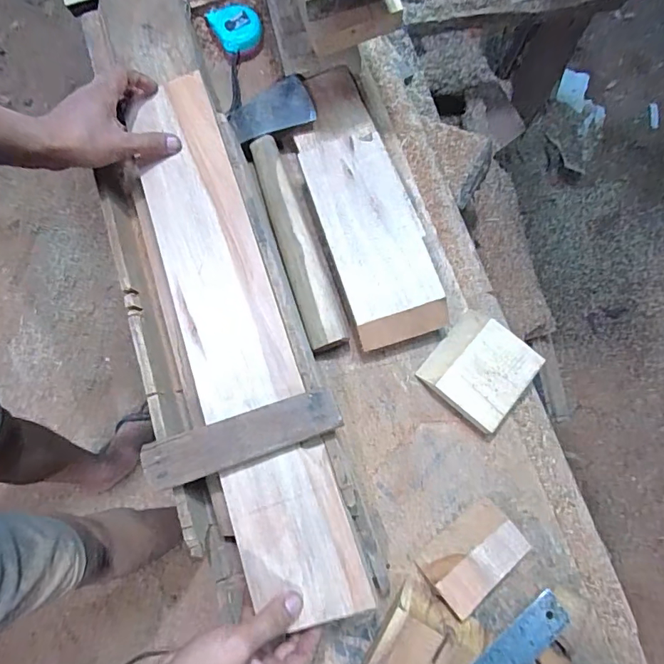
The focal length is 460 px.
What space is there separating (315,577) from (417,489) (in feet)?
0.525

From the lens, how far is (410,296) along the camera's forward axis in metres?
0.519

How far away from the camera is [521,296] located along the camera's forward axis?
1056mm

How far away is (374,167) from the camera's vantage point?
566 millimetres

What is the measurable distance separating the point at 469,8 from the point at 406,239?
65.5cm

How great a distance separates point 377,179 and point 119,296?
94.5 centimetres

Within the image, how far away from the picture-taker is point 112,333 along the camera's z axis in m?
1.243

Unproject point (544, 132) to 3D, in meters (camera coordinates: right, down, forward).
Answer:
(0.720, -0.674, 1.567)

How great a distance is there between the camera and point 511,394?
518mm

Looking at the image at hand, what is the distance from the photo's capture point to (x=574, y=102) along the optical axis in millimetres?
1614

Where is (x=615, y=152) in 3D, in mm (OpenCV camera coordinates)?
(981, -619, 1599)

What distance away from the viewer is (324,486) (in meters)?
0.429

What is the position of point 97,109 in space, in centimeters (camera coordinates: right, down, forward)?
(-24.6, -23.3, 48.5)

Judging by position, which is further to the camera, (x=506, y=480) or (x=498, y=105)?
(x=498, y=105)

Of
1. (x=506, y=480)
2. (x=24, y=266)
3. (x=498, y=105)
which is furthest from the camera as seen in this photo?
(x=24, y=266)

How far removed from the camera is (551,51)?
3.675 feet

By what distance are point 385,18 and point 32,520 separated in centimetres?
75.2

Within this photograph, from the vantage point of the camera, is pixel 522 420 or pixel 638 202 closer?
pixel 522 420

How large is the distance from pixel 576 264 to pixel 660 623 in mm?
1032

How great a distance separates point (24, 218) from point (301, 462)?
1.290m

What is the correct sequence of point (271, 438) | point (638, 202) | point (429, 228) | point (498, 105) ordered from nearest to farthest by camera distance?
point (271, 438) < point (429, 228) < point (498, 105) < point (638, 202)

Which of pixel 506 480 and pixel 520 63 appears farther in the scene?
pixel 520 63

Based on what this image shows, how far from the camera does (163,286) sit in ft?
1.712
